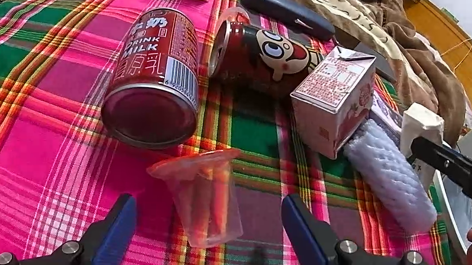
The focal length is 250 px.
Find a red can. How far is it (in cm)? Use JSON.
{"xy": [150, 106], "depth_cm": 11.7}
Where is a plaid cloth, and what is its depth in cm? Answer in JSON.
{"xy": [6, 159], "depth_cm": 10.8}
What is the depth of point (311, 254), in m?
0.08
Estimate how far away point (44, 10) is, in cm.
19.4
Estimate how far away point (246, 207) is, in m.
0.14
